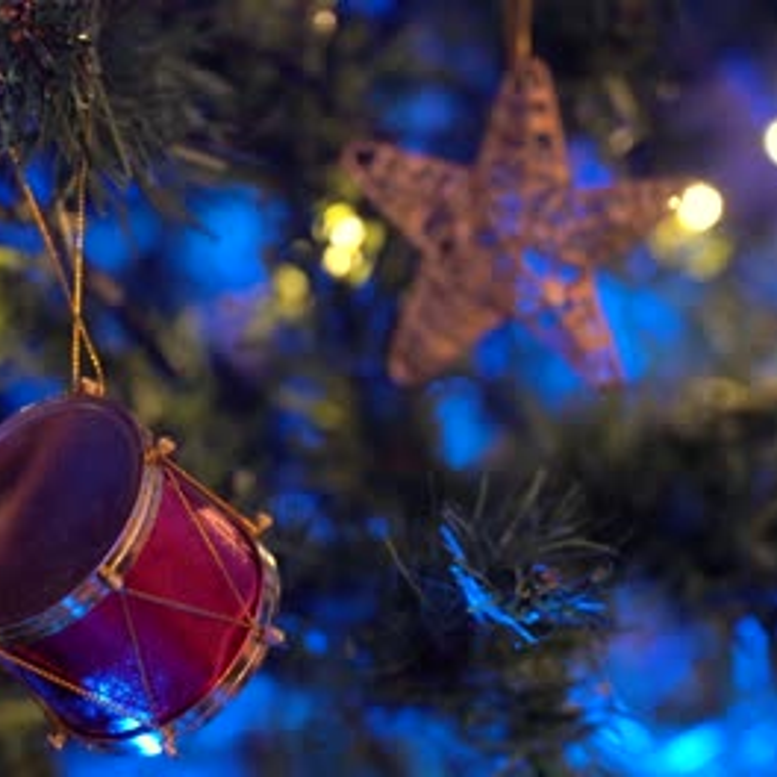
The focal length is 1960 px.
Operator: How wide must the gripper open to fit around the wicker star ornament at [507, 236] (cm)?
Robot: 9
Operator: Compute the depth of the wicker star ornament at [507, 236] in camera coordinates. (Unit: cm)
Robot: 54
